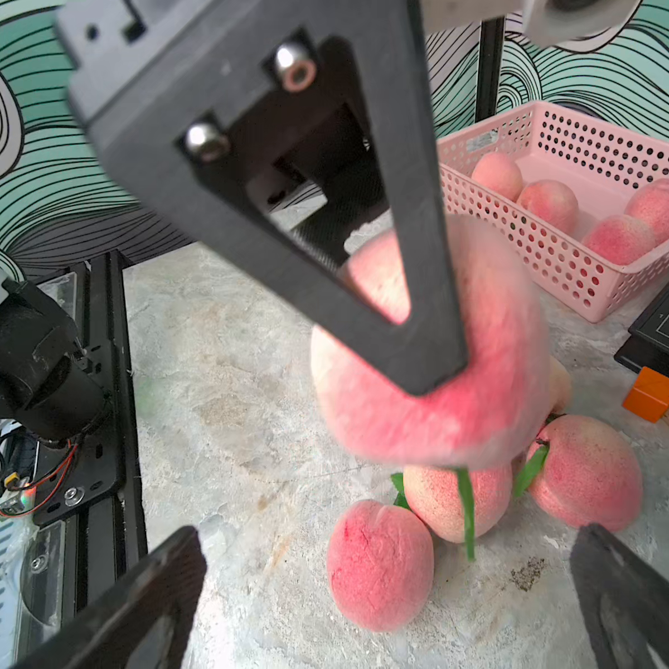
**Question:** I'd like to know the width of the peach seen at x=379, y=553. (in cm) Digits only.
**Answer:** 6.8

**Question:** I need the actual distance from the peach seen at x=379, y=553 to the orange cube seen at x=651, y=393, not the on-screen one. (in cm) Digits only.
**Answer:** 26.6

